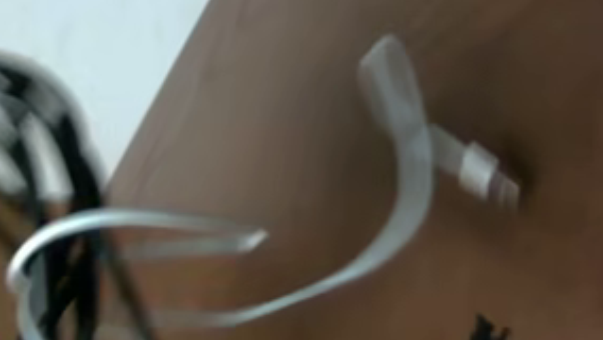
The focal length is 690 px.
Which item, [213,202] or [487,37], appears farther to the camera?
[213,202]

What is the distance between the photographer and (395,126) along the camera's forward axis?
0.379 metres

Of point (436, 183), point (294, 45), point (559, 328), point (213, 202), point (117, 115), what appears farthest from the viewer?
point (117, 115)

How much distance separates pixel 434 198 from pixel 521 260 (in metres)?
0.063

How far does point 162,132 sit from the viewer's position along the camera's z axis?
0.793 meters

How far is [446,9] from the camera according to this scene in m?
0.359

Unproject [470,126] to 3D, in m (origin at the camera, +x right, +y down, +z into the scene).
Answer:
(0.077, -0.020, 0.326)

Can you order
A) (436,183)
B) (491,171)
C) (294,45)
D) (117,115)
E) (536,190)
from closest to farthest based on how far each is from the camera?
(536,190) < (491,171) < (436,183) < (294,45) < (117,115)

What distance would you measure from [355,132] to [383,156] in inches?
1.41

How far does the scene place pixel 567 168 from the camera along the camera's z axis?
0.890 feet

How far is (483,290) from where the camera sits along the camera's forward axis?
0.977ft

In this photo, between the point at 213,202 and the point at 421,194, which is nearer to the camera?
the point at 421,194

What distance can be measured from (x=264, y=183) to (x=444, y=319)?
8.89 inches

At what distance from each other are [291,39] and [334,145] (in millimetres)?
124

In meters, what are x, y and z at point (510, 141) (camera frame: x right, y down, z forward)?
(0.087, -0.012, 0.301)

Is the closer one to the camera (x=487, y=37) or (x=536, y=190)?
(x=536, y=190)

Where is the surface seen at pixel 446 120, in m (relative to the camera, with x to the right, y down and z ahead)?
(0.069, -0.024, 0.341)

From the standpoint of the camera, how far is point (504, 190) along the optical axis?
0.299 m

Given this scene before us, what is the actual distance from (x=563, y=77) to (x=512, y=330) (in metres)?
0.101

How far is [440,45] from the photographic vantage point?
358 millimetres

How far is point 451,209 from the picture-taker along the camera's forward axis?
1.067ft

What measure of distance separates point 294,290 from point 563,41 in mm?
229

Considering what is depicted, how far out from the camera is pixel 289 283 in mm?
450
